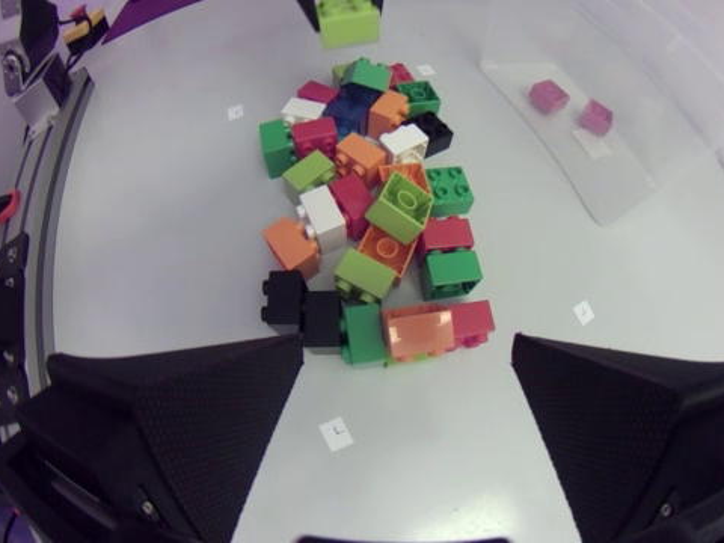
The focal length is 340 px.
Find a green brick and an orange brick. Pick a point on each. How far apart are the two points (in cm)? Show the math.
Green brick: at (397, 213), depth ~ 19.1 cm
Orange brick: at (293, 248), depth ~ 19.3 cm
Gap across the image ~ 6.4 cm
Depth gap = 19.3 - 19.1 = 0.2 cm
Distance = sqrt(gap across the image**2 + depth gap**2) = sqrt(6.4**2 + 0.2**2) = 6.4 cm
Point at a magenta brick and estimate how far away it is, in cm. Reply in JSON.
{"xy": [548, 97], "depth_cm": 26.8}
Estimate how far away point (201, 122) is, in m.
0.26
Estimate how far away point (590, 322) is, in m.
0.23
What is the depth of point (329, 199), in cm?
21.0
